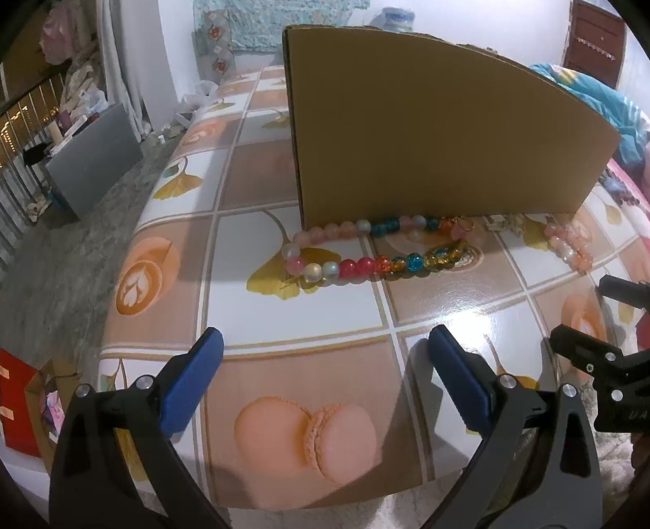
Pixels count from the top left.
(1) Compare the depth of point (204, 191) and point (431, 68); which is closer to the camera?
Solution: point (431, 68)
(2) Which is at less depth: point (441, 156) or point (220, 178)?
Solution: point (441, 156)
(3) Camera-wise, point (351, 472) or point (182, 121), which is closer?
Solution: point (351, 472)
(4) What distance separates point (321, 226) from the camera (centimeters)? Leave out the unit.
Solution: 14.9
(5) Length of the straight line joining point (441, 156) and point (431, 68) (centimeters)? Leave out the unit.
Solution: 5.0
